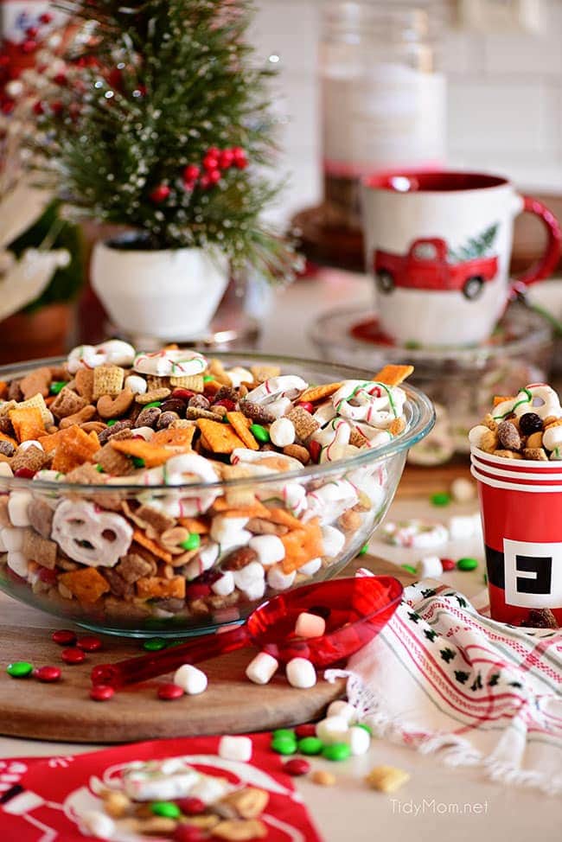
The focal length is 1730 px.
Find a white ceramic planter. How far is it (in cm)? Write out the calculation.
Pixel: (159, 289)
Endpoints: (92, 280), (221, 297)
Span in pixels = √((221 - 92)² + (297 - 280)²) = 130 px
Actual span ≈ 8.4 cm
Distance = focal length · actual span / span in pixels = 1730 · 8.4 / 130 = 111.8 cm
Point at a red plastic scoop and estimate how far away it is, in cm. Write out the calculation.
Pixel: (278, 628)
Endpoints: (92, 679), (400, 596)
Span in pixels = √((400 - 92)² + (679 - 596)²) = 319 px
Actual span ≈ 15.7 cm
Distance = focal length · actual span / span in pixels = 1730 · 15.7 / 319 = 85.1 cm
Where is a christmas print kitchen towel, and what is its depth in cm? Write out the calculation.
Pixel: (464, 687)
Endpoints: (374, 639), (561, 741)
Span in pixels = √((561 - 374)² + (741 - 639)²) = 213 px
Actual span ≈ 10.2 cm
Distance = focal length · actual span / span in pixels = 1730 · 10.2 / 213 = 82.8 cm
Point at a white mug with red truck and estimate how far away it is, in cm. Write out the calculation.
Pixel: (446, 253)
Endpoints: (396, 341), (489, 175)
Span in pixels = √((489 - 396)² + (341 - 175)²) = 190 px
Actual span ≈ 12.2 cm
Distance = focal length · actual span / span in pixels = 1730 · 12.2 / 190 = 111.1 cm
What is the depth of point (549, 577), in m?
0.869
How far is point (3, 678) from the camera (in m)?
0.844
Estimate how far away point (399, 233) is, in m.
1.103
